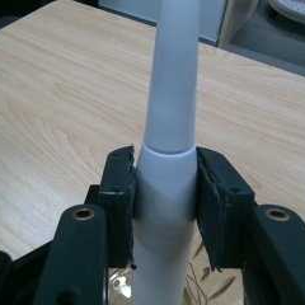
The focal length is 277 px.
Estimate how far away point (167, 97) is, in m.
0.081
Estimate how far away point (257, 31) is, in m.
1.525
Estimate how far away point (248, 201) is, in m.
0.073
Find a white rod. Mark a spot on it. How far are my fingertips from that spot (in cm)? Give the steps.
Where the fingertips would meet: at (161, 168), depth: about 11.2 cm
White rod: at (169, 108), depth: about 8.2 cm
Forward = object depth - fingertip depth = 8.2 - 11.2 = -3.0 cm
Right of the fingertips: about 0.0 cm
Down from the fingertips: about -1.9 cm
Straight-line distance = sqrt(forward^2 + right^2 + down^2) = sqrt((-3.0)^2 + 0.0^2 + (-1.9)^2) = 3.6 cm
